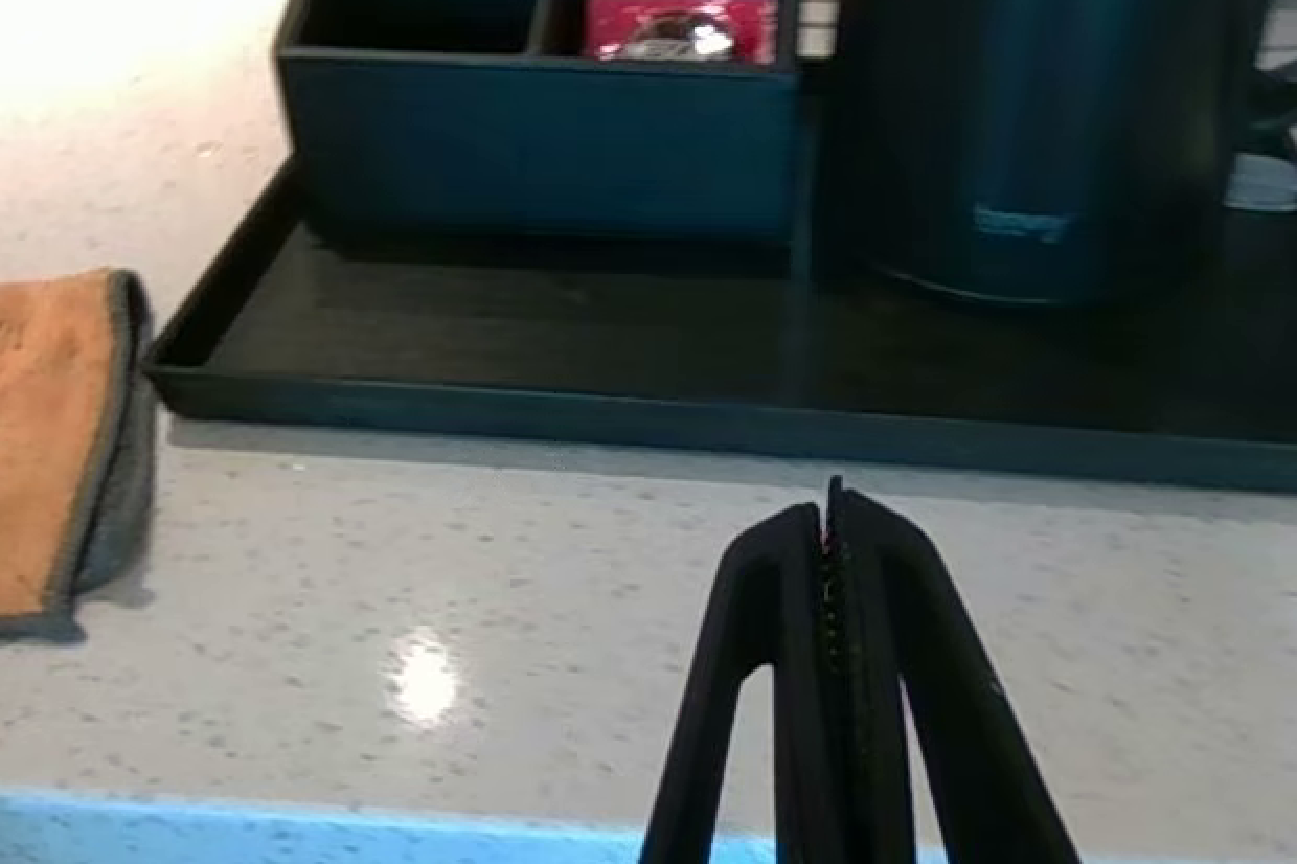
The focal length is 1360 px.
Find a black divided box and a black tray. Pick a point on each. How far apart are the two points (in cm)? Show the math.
Black divided box: pixel (473, 128), depth ≈ 42.8 cm
Black tray: pixel (622, 344), depth ≈ 40.8 cm
Gap in the image plane ≈ 8.7 cm
Depth gap = 42.8 − 40.8 = 2.0 cm
Total distance = √(gap in the image plane² + depth gap²) = √(8.7² + 2.0²) = 8.9 cm
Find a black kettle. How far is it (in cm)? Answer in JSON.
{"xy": [1059, 93], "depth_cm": 37.9}
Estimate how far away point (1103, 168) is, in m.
0.394
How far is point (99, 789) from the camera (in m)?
0.285
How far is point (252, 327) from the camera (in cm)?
40.7
